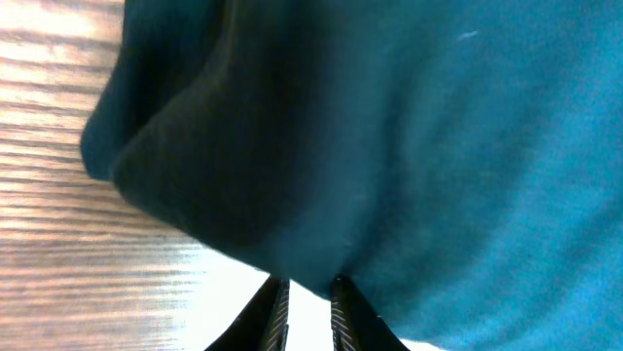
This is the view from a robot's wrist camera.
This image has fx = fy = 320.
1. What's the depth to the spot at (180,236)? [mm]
About 102 mm
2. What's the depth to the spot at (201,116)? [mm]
About 91 mm
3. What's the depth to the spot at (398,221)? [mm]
About 114 mm
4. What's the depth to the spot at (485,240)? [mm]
About 118 mm
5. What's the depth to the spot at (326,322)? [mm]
About 123 mm
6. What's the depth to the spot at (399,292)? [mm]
About 122 mm
